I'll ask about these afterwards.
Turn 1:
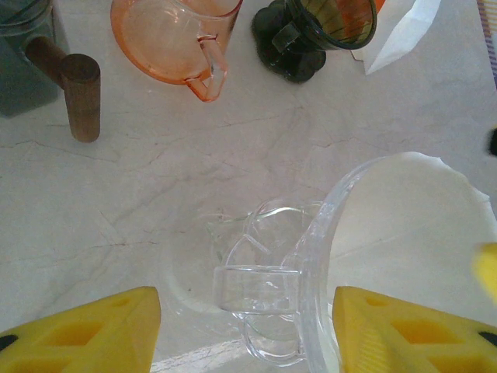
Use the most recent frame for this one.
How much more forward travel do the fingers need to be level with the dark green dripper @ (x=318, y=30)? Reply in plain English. Projected onto the approach axis, the distance from the fingertips to the dark green dripper @ (x=318, y=30) comes to 22.8 cm.
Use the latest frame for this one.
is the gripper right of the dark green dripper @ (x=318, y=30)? Nope.
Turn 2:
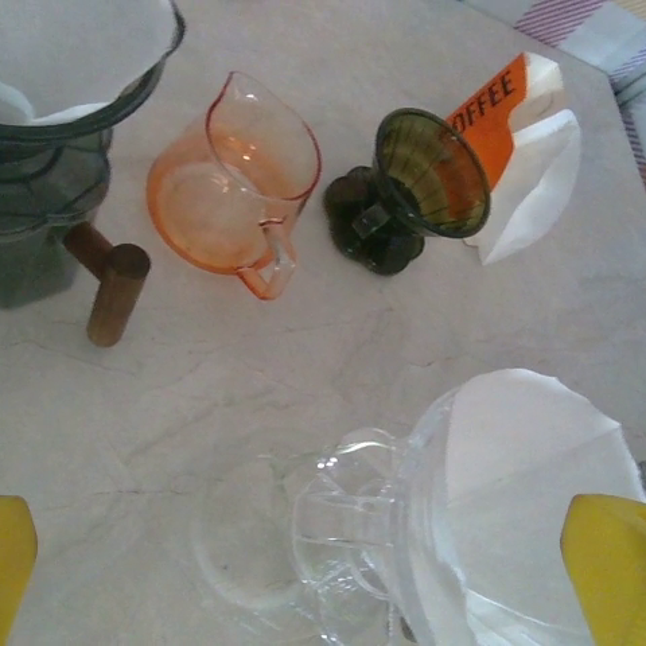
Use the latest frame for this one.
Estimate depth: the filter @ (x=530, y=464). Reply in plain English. The photo places the filter @ (x=530, y=464) at a depth of 17.2 cm.
